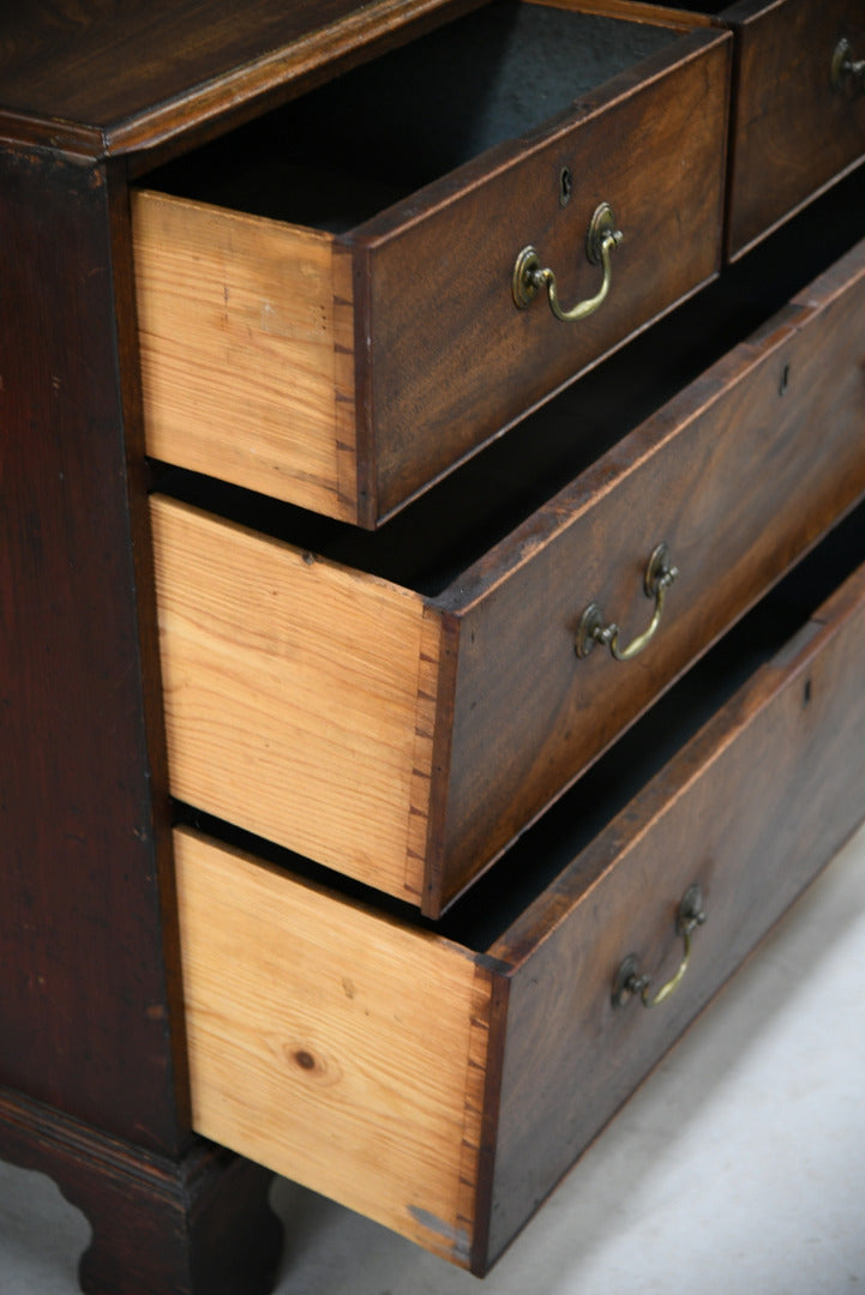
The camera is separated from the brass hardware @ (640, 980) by 1.709 metres.
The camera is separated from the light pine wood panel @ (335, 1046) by 1.613 metres.
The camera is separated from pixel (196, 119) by 1.381 metres.
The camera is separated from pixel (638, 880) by 1.660 metres.
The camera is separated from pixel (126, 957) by 1.643 metres.
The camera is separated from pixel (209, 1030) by 1.669 metres.
